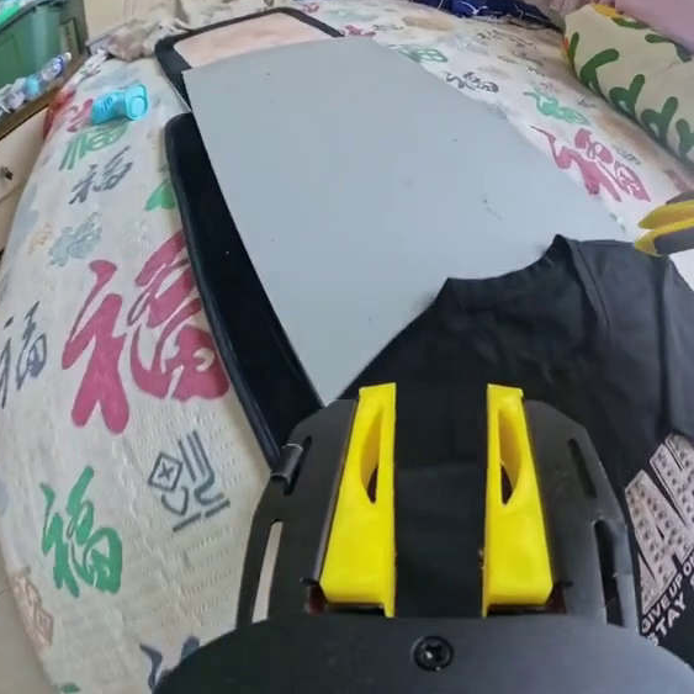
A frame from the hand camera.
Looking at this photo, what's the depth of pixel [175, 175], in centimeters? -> 49.8 centimeters.
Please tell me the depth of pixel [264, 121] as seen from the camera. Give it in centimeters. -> 56.0 centimeters.
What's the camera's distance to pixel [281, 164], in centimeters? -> 49.0 centimeters.
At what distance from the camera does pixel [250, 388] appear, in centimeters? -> 32.9 centimeters.
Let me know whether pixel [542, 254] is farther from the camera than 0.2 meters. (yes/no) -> Yes.
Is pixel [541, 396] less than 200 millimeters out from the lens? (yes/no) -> No.
